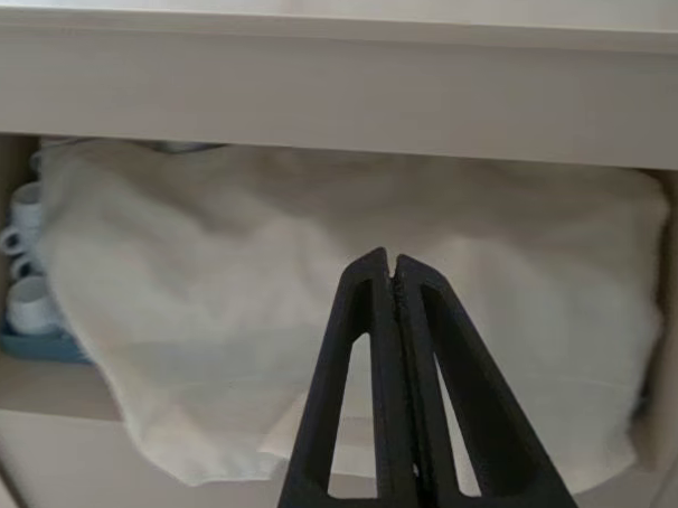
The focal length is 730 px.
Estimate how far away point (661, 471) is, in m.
0.79
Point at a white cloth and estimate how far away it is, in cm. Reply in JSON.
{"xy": [200, 242], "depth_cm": 81.8}
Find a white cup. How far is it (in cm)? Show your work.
Pixel: (31, 309)
Edges: (34, 276), (34, 335)
Span in the image = 335 - 276 = 59 px
Physical span ~ 7.2 cm
Depth = focal length * physical span / span in the image = 730 * 7.2 / 59 = 89.1 cm
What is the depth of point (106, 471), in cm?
93.4
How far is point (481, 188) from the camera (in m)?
0.80
